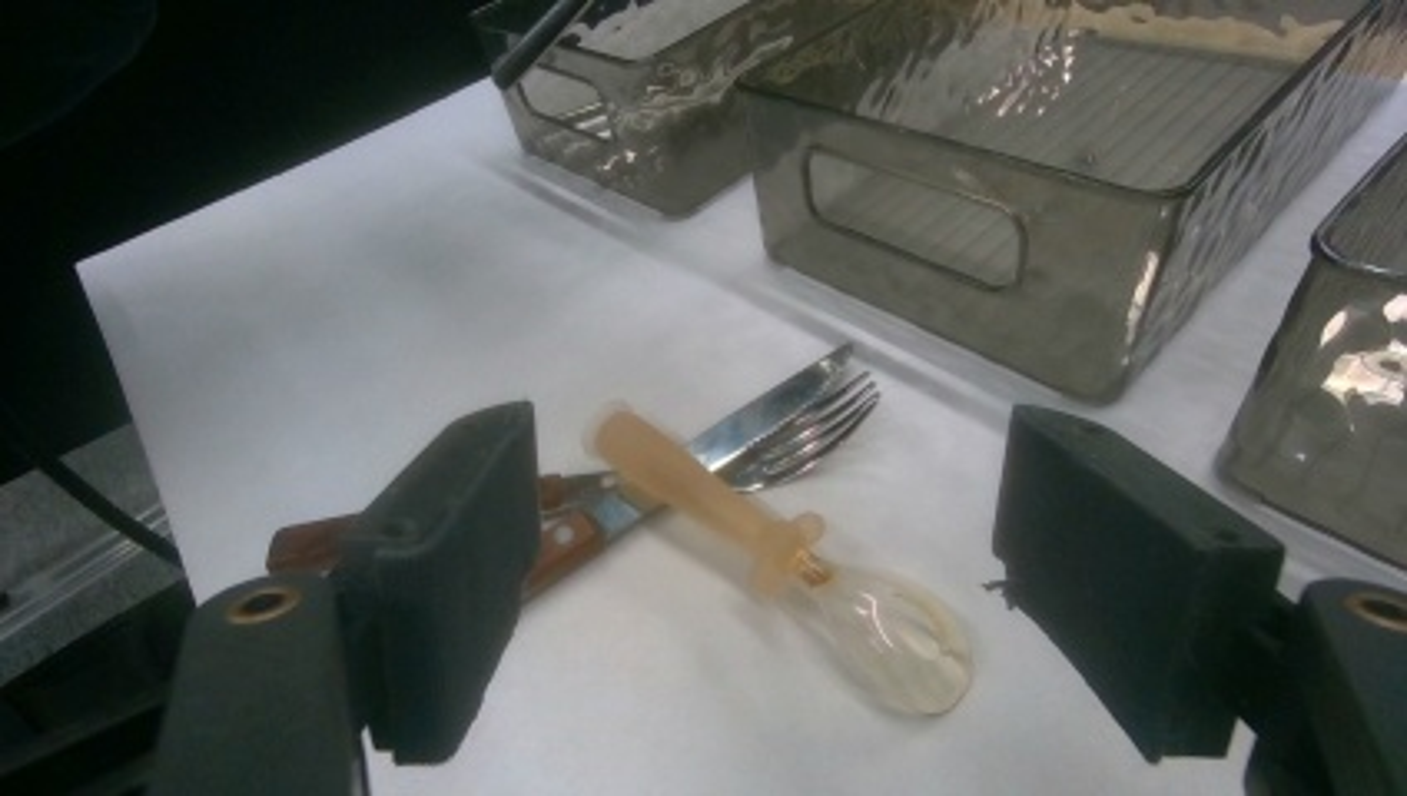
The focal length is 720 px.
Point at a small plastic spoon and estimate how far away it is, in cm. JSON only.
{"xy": [897, 635], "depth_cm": 18.2}
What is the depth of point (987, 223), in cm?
29.4
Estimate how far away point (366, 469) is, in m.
0.265
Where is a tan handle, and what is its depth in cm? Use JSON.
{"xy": [652, 462], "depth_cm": 21.8}
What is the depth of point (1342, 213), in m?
0.156
